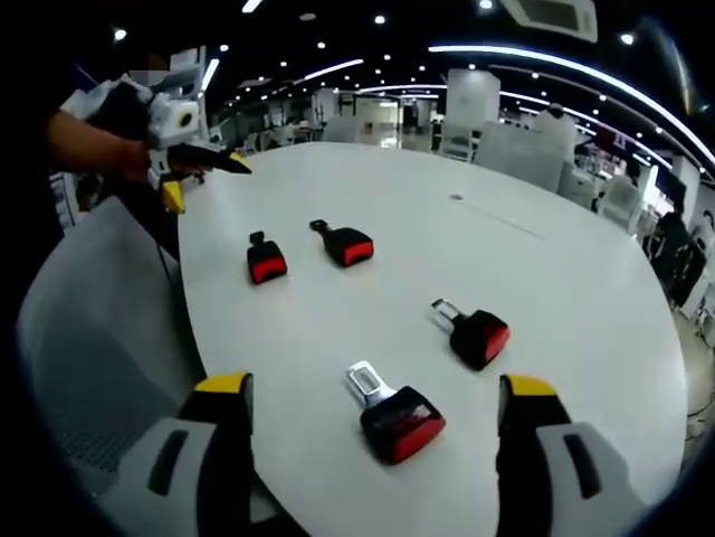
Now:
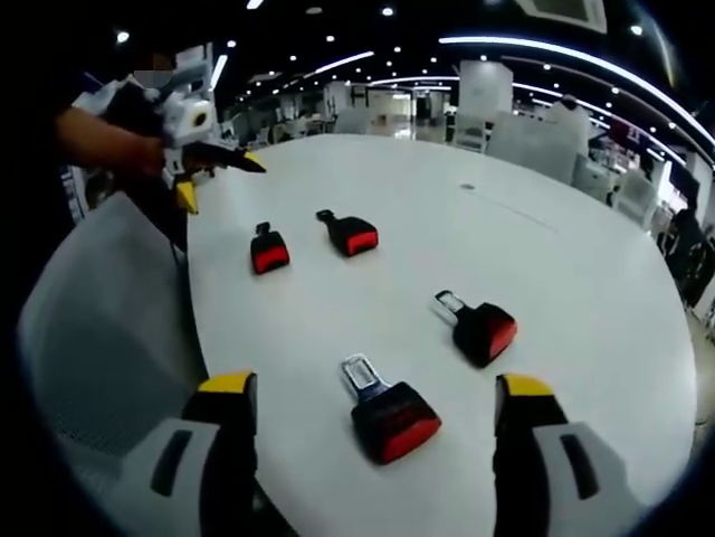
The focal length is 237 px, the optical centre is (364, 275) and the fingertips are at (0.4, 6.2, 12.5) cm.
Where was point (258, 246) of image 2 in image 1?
[255, 256]
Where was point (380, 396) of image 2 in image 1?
[387, 400]
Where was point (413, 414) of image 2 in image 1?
[419, 416]
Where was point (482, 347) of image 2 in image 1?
[478, 352]
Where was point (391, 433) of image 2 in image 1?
[399, 434]
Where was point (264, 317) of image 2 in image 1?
[264, 327]
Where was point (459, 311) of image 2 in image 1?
[455, 318]
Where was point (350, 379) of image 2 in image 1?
[356, 386]
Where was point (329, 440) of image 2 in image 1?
[336, 444]
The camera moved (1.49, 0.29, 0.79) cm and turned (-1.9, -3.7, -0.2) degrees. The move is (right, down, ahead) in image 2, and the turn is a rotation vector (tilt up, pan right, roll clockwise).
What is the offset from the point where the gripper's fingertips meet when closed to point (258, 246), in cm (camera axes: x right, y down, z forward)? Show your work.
Same point in image 1: (255, 256)
Lens distortion: small
Without the rotation = (255, 256) rotated by (1.9, 3.7, 0.2) degrees = (273, 248)
Parallax in x = 273 - 258 = 15 px
Pixels from centre = 273 - 364 = -91 px
Depth = (focal length · move right - pixels from centre · move ahead) / parallax = (237 · 1.49 - (-91) · 0.79) / 15 = (353.13 - (-71.89)) / 15 = 425.02 / 15 = 28.3 cm
Right of the camera ≈ -13.7 cm
Down from the camera ≈ -3.7 cm
From the fingertips = (right, down, depth) - fingertips = (-13.7, -3.7, 28.3) - (0.4, 6.2, 12.5) = (-14.1, -9.9, 15.8) cm
Between the fingers? no
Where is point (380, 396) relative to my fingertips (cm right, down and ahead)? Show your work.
Same point in image 1: (387, 400)
Lens distortion: small
Without the rotation = (387, 400) rotated by (1.9, 3.7, 0.2) degrees = (402, 391)
Parallax in x = 402 - 380 = 22 px
Pixels from centre = 402 - 364 = 38 px
Depth = (focal length · move right - pixels from centre · move ahead) / parallax = (237 · 1.49 - 38 · 0.79) / 22 = (353.13 - 30.02) / 22 = 323.11 / 22 = 14.7 cm
Right of the camera ≈ 1.1 cm
Down from the camera ≈ 8.3 cm
From the fingertips = (right, down, depth) - fingertips = (1.1, 8.3, 14.7) - (0.4, 6.2, 12.5) = (0.7, 2.1, 2.2) cm
Between the fingers? no
